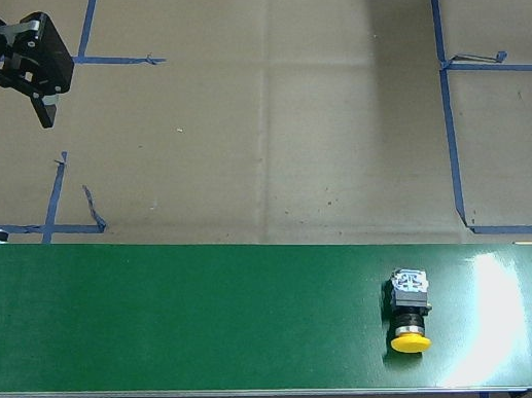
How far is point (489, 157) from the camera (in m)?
0.917
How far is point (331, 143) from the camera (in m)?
0.917
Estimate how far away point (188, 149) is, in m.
0.906
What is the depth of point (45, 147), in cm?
89.8
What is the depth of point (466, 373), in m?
0.715
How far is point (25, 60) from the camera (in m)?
0.535
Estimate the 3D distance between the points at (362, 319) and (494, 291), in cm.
14.6
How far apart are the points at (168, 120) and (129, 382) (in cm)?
34.3
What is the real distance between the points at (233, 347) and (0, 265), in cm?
25.8
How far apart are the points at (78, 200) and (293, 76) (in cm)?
31.4
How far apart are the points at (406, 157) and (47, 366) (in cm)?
47.2
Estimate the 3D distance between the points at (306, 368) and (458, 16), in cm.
55.3
